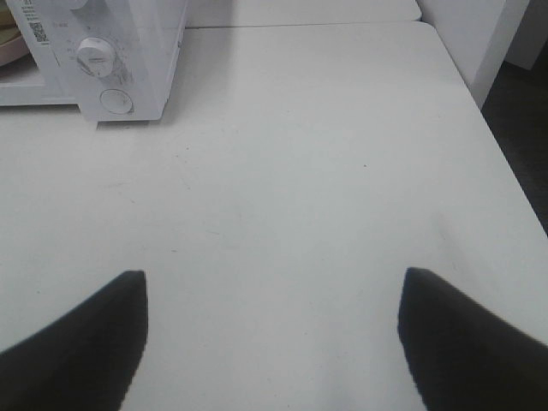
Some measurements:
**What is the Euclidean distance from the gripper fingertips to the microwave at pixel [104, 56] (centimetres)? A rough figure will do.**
40 centimetres, roughly.

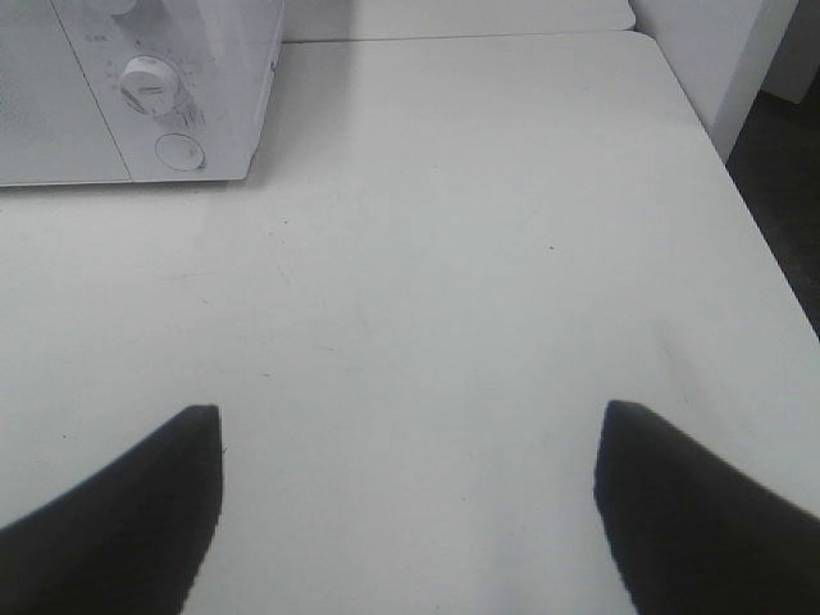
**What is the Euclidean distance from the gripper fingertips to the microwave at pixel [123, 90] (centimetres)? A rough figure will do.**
41 centimetres, roughly.

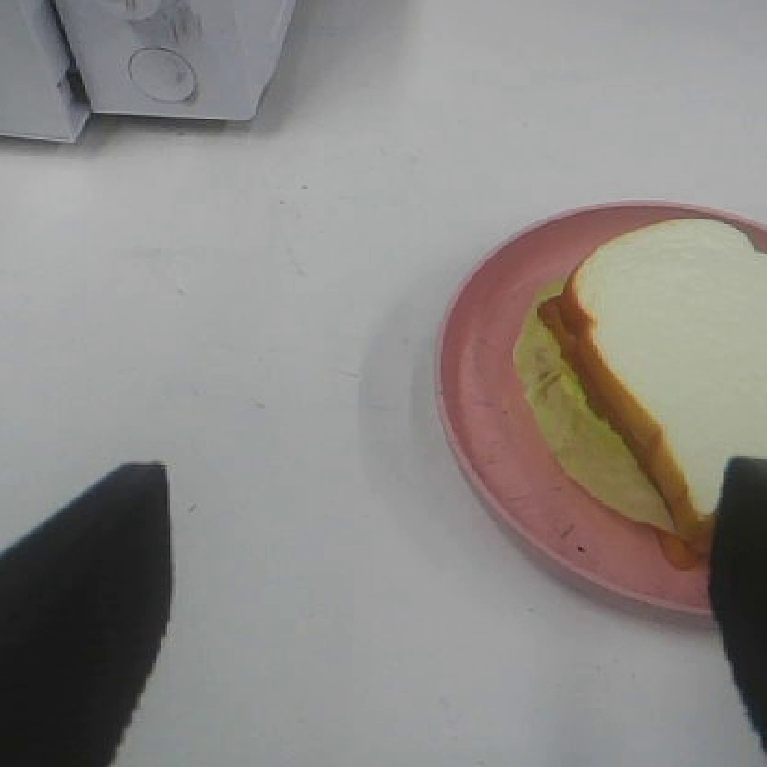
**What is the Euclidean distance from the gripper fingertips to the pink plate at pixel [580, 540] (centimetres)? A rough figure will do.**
27 centimetres, roughly.

